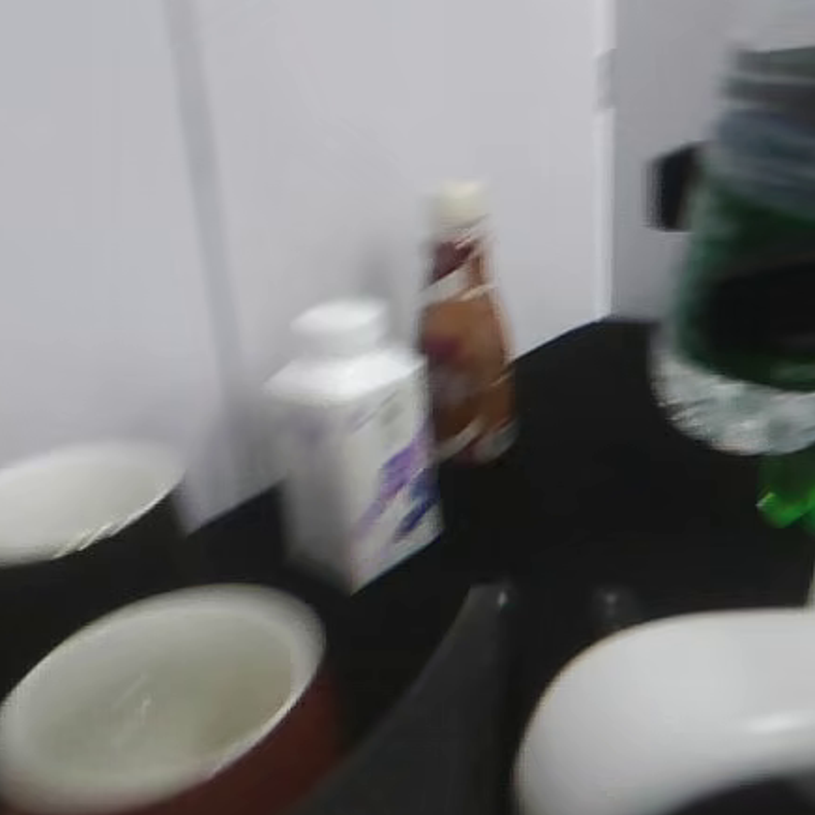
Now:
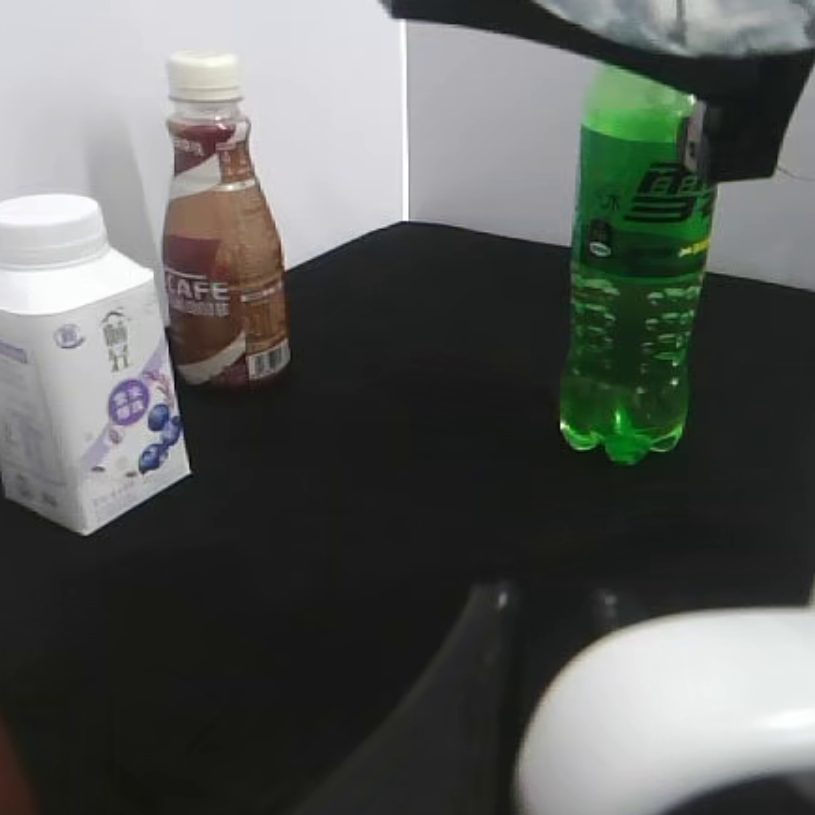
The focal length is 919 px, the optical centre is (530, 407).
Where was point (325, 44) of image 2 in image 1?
[543, 160]
